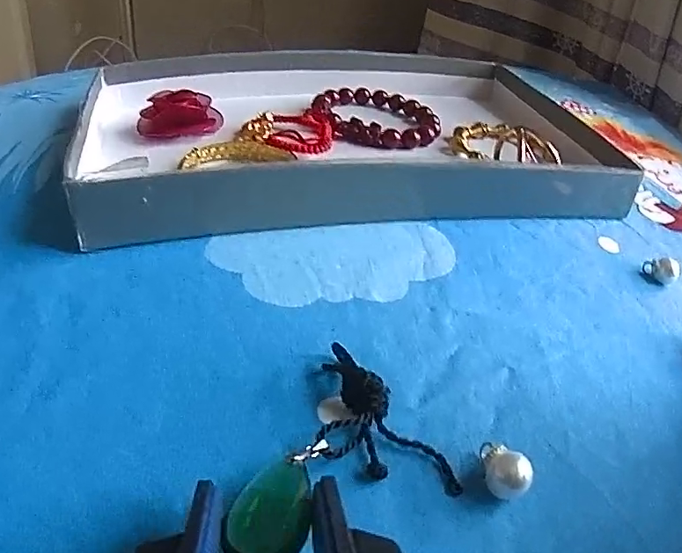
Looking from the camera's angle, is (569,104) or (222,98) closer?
(222,98)

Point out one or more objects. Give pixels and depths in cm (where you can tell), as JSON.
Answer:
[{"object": "green teardrop pendant", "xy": [270, 526], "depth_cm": 11.4}, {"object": "black knotted cord", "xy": [364, 394]}, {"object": "grey jewelry box", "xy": [358, 200], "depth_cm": 22.9}]

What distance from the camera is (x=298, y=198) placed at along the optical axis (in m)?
0.220

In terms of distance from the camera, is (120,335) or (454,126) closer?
(120,335)

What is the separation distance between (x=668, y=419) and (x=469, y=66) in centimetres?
29.9

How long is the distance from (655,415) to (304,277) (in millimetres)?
144

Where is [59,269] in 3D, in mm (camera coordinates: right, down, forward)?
(-111, -6, 197)

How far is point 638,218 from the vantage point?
0.293 metres

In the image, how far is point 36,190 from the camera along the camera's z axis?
24.3cm

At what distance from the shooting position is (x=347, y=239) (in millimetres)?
228

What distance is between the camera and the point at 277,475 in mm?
126

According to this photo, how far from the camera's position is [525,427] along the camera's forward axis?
162mm

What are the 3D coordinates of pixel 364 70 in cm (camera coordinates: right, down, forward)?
(2.0, -14.6, 36.5)

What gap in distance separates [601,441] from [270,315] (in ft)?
0.402

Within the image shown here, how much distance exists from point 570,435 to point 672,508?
46 mm

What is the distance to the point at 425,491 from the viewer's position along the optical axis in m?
0.141

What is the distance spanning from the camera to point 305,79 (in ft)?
1.165

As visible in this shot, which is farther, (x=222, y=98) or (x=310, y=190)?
(x=222, y=98)
